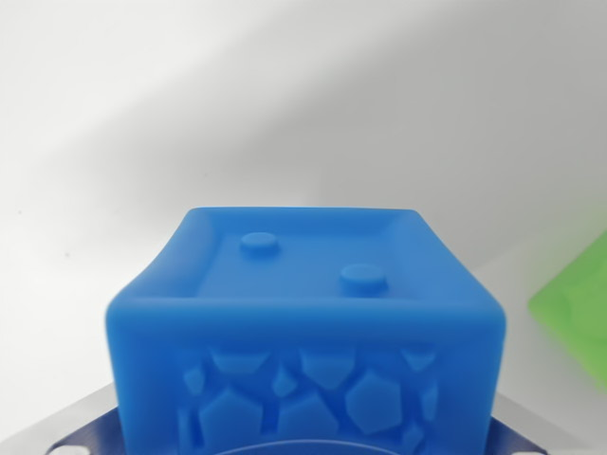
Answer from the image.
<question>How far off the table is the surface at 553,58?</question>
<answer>0.0 inches</answer>
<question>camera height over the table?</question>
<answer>6.0 inches</answer>
